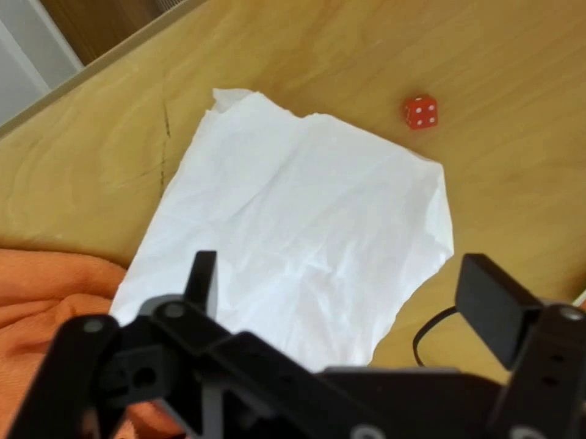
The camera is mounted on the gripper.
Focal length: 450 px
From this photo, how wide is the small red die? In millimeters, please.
18 mm.
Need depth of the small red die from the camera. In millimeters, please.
265 mm.
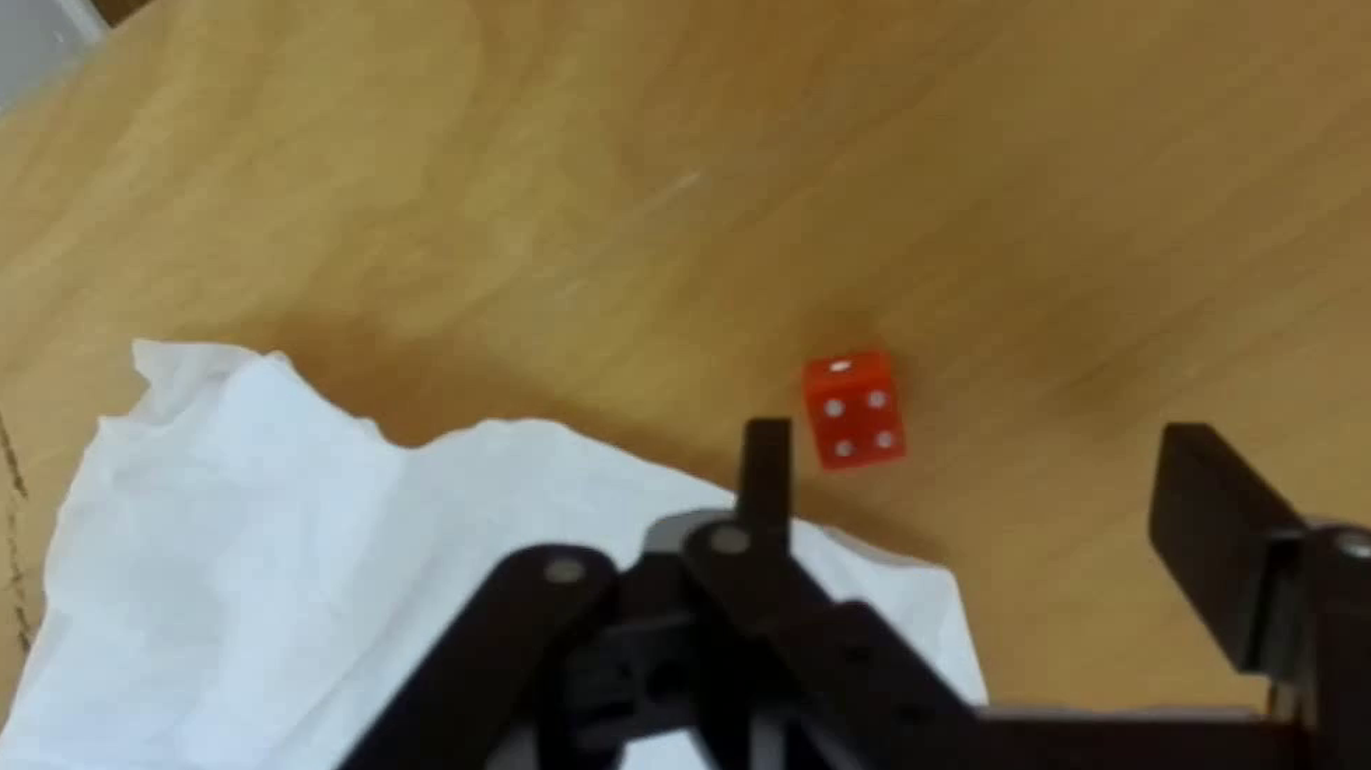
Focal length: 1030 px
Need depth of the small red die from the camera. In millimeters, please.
168 mm.
